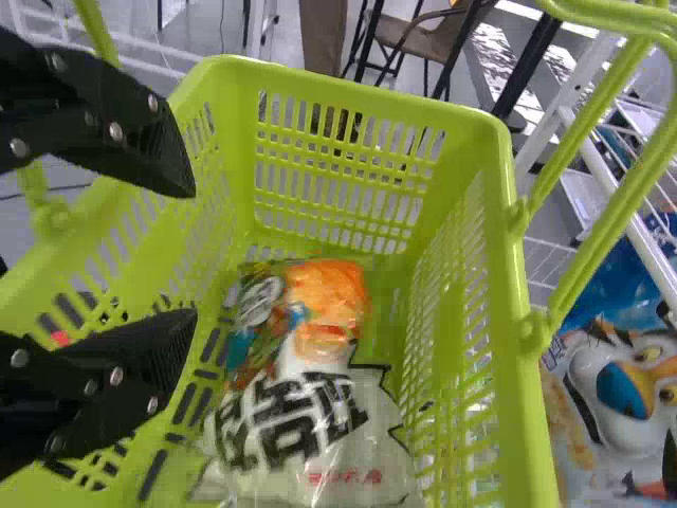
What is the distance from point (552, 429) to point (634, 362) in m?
0.11

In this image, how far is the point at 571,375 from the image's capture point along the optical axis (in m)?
0.44

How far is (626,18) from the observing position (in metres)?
0.14

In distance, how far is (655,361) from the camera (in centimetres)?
37.6

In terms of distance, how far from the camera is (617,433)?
0.38 m

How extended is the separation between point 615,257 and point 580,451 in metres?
0.20

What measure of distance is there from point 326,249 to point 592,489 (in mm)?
351

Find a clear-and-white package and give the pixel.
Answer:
[308, 434]

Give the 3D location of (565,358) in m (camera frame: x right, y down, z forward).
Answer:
(0.242, 0.117, 0.451)

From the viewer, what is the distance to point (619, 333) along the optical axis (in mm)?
414

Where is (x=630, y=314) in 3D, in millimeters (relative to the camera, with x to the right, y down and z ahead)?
(285, 63, 409)

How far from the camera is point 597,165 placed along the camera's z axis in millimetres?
337

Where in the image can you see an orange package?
(326, 291)

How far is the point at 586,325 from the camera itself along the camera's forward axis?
17.83 inches

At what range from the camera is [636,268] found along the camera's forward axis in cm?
41.8

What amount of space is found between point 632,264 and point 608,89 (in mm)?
330
